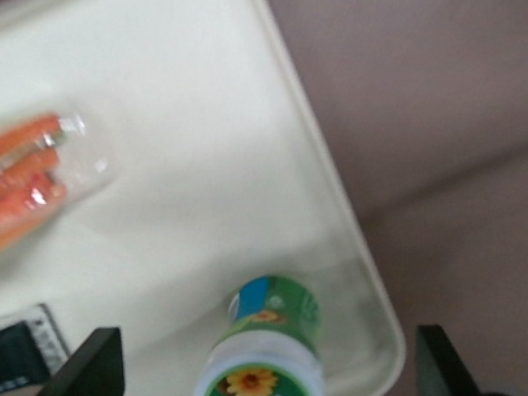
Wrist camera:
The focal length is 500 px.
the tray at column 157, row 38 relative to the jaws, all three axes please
67 mm left, 102 mm up, 116 mm forward
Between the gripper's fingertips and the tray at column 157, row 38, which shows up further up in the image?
the tray at column 157, row 38
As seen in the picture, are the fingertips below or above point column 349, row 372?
above
